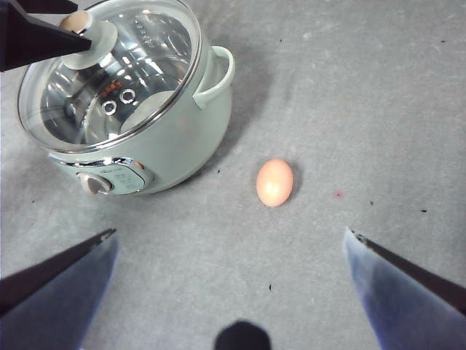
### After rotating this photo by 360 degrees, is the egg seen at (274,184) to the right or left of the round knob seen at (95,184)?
right

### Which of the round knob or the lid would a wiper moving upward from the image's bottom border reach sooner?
the round knob

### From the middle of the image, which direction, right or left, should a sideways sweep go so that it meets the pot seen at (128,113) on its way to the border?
left

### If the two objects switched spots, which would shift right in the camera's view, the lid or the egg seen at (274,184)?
the lid

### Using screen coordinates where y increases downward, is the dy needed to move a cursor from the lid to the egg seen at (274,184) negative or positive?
positive

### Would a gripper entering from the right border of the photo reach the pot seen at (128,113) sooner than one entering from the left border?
no

